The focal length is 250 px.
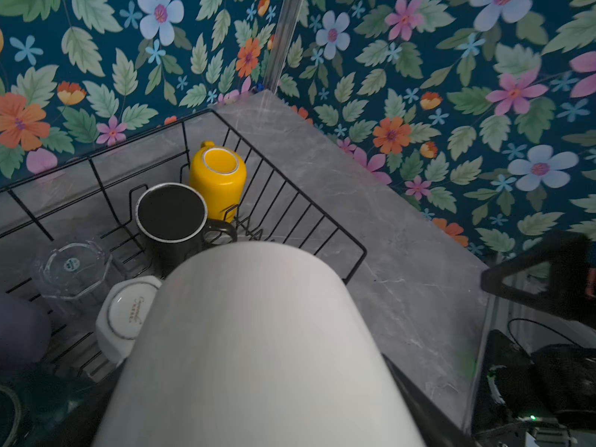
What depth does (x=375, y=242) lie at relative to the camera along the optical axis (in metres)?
0.545

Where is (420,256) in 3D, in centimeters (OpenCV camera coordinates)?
(25.2, 6.5, 57.4)

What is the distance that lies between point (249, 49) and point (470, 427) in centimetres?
80.7

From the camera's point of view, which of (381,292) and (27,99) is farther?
(381,292)

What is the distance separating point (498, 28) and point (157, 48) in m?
0.595

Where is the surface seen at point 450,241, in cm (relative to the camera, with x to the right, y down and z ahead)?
(34.2, 4.0, 63.5)

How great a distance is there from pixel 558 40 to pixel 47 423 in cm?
77.3

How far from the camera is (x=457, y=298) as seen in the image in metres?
0.548

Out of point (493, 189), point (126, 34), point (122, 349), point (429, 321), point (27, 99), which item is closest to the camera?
point (122, 349)

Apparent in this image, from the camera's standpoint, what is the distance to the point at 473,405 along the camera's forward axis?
0.434 meters

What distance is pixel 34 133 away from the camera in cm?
32.8

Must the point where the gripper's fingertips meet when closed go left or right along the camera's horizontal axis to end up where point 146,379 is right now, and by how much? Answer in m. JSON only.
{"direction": "left", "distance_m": 0.019}

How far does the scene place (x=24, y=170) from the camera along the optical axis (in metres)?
0.343

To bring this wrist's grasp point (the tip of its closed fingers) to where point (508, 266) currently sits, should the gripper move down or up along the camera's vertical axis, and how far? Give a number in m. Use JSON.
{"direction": "up", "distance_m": 0.020}

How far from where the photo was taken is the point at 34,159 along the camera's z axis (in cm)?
34.7

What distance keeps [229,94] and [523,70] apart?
591 millimetres

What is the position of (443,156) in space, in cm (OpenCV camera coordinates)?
(32.7, -14.5, 63.7)

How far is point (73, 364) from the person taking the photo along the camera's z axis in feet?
0.825

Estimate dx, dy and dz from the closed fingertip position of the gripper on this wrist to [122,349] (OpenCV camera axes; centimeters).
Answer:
(-12.6, 4.3, 8.9)

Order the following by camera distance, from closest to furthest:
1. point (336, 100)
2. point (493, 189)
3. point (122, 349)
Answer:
point (122, 349) < point (493, 189) < point (336, 100)

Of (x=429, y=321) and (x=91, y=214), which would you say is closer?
(x=91, y=214)

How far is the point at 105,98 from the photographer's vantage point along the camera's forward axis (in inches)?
15.29

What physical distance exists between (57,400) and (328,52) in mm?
754

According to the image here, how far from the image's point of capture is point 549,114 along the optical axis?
518 mm

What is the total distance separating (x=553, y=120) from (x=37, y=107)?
0.850m

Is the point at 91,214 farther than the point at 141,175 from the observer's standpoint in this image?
No

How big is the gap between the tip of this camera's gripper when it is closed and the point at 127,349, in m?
0.159
